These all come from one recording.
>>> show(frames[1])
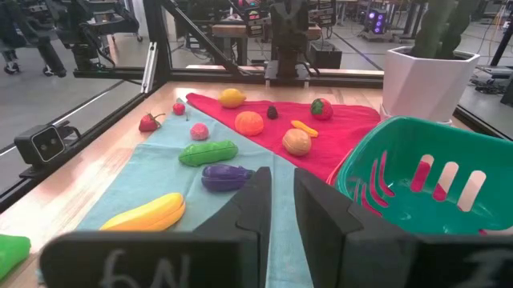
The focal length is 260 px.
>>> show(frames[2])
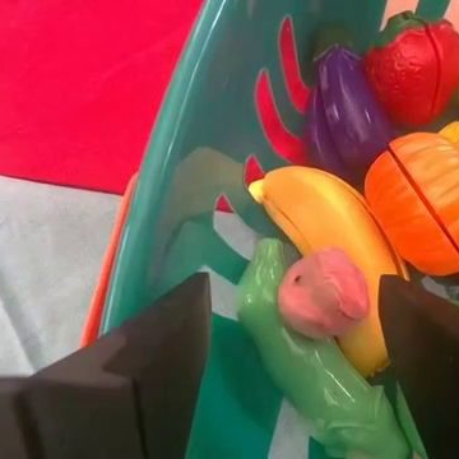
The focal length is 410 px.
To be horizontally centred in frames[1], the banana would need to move right.
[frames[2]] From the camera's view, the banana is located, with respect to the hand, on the right.
